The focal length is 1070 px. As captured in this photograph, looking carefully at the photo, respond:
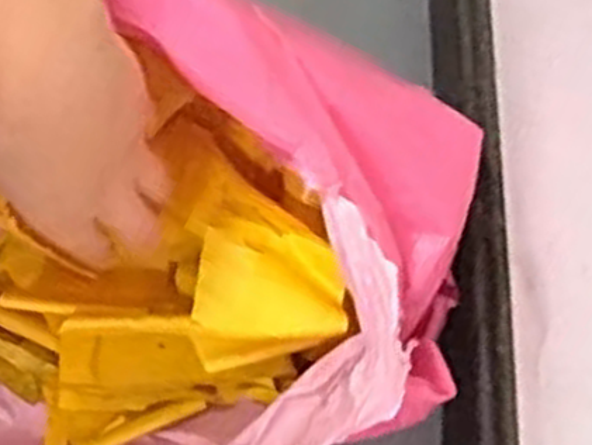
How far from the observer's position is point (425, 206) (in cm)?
54.1

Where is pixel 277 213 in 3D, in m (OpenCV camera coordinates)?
(-0.010, -0.005, 0.543)

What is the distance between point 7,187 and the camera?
1.291ft

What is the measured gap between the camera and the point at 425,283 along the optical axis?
547 millimetres

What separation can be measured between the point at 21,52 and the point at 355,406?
0.226m

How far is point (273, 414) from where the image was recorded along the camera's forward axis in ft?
1.722

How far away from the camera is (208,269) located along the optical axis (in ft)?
1.714

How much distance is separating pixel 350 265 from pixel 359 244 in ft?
0.037

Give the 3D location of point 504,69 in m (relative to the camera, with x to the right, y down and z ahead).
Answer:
(0.114, -0.085, 0.623)

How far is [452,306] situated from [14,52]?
0.325 meters

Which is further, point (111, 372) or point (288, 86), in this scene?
point (111, 372)

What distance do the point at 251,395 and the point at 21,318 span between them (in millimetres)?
130

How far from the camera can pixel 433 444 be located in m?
0.592

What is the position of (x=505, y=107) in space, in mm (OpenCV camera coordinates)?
(112, -63, 614)

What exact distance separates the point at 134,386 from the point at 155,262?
0.223 ft

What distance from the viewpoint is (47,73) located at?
0.354 m

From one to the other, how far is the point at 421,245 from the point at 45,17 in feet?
0.835

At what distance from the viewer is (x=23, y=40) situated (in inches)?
13.73

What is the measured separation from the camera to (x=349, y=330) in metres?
0.505
